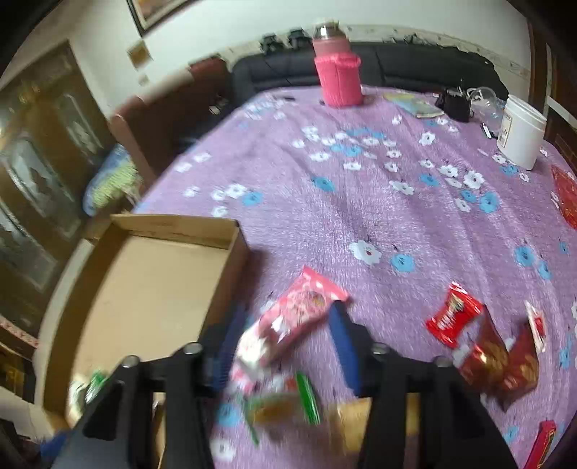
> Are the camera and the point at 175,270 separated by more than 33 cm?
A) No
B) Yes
A) No
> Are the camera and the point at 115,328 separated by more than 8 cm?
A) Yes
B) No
A) Yes
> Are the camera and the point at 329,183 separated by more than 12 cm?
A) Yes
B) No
A) Yes
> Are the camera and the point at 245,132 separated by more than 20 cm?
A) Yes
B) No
A) Yes
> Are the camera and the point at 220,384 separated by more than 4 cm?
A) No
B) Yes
B) Yes
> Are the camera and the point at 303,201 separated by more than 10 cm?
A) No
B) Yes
B) Yes
